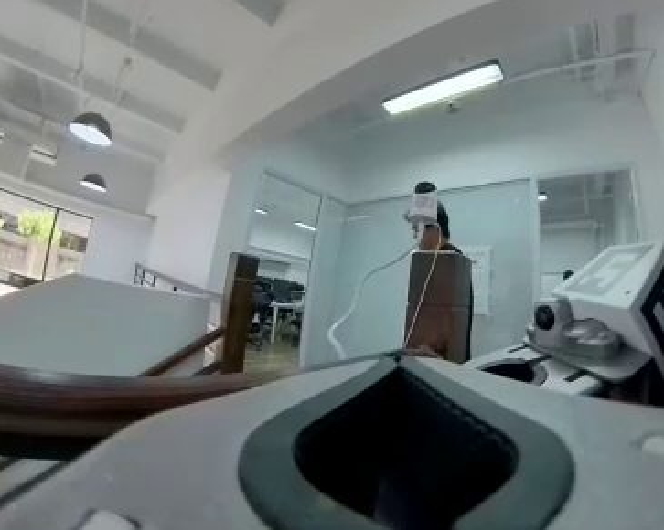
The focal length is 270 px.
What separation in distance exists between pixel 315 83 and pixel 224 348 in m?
1.58

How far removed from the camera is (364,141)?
356.3 centimetres

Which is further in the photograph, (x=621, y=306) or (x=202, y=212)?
(x=202, y=212)

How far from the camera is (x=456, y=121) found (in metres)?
2.60

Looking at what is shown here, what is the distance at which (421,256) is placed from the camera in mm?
759

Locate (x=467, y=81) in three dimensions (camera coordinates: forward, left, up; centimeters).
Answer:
(167.5, -99.4, 143.8)

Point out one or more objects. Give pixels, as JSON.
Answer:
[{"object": "handrail", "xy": [6, 401]}]

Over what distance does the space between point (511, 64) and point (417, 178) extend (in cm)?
156.2

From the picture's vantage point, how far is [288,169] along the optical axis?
10.122ft

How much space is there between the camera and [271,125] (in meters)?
1.75

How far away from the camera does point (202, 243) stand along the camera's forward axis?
114.22 inches

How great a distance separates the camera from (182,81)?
328.4 centimetres

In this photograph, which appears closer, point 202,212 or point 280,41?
point 280,41

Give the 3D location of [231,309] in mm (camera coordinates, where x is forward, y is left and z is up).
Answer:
(1700, 604, -271)

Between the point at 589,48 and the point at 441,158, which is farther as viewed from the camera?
the point at 441,158

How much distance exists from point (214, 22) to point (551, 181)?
3925 millimetres

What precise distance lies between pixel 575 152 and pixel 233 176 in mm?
3315

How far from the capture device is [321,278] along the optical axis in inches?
141.31
